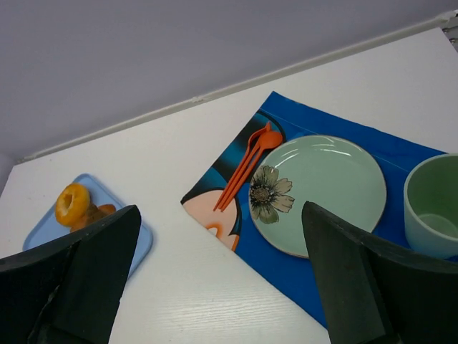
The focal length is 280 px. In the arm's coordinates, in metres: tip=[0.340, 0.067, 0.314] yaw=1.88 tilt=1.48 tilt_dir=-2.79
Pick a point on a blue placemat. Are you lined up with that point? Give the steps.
Blue placemat: at (300, 276)
Where the gripper would land if lowered straight down: (312, 301)
Error right in the picture ≈ -0.011 m
Error up in the picture ≈ 0.033 m
Picture right, in the arm's axes = (cos(yaw), sin(yaw)) = (cos(1.88), sin(1.88)) = (-0.304, 0.953)
Picture up, in the arm's axes = (-sin(yaw), cos(yaw)) = (-0.953, -0.304)
Move = error right · picture right + error up · picture up = -0.011 · (-0.304, 0.953) + 0.033 · (-0.953, -0.304) = (-0.028, -0.021) m
New position = tip + move = (0.340, 0.067) + (-0.028, -0.021) = (0.312, 0.046) m
Length of the move = √((-0.028)² + (-0.021)²) = 0.035 m
Lined up (within 0.02 m)? 0.035 ≥ 0.02, so no
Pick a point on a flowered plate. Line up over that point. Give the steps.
Flowered plate: at (336, 188)
Where the gripper would land if lowered straight down: (312, 301)
Error right in the picture ≈ 0.062 m
Error up in the picture ≈ 0.149 m
Picture right, in the arm's axes = (cos(yaw), sin(yaw)) = (cos(1.88), sin(1.88)) = (-0.304, 0.953)
Picture up, in the arm's axes = (-sin(yaw), cos(yaw)) = (-0.953, -0.304)
Move = error right · picture right + error up · picture up = 0.062 · (-0.304, 0.953) + 0.149 · (-0.953, -0.304) = (-0.161, 0.014) m
New position = tip + move = (0.340, 0.067) + (-0.161, 0.014) = (0.179, 0.081) m
Length of the move = √((-0.161)² + 0.014²) = 0.162 m
Lined up to begin with (within 0.02 m)? 0.162 ≥ 0.02, so no
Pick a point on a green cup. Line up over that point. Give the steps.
Green cup: at (434, 206)
Where the gripper would land if lowered straight down: (312, 301)
Error right in the picture ≈ 0.166 m
Error up in the picture ≈ 0.090 m
Picture right, in the arm's axes = (cos(yaw), sin(yaw)) = (cos(1.88), sin(1.88)) = (-0.304, 0.953)
Picture up, in the arm's axes = (-sin(yaw), cos(yaw)) = (-0.953, -0.304)
Move = error right · picture right + error up · picture up = 0.166 · (-0.304, 0.953) + 0.090 · (-0.953, -0.304) = (-0.136, 0.131) m
New position = tip + move = (0.340, 0.067) + (-0.136, 0.131) = (0.204, 0.198) m
Length of the move = √((-0.136)² + 0.131²) = 0.189 m
Lined up to begin with (within 0.02 m)? 0.189 ≥ 0.02, so no
